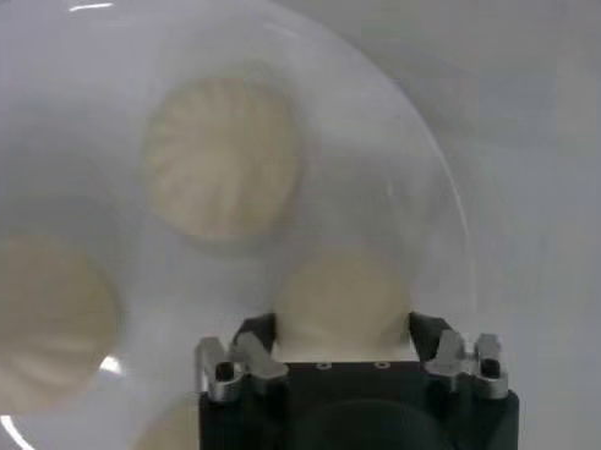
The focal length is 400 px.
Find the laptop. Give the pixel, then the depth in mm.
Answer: No laptop in view, so I can't say.
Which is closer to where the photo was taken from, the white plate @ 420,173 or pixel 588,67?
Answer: The white plate @ 420,173 sits closer.
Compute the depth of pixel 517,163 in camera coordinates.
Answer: 258mm from the camera.
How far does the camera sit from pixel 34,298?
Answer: It's about 200mm away.
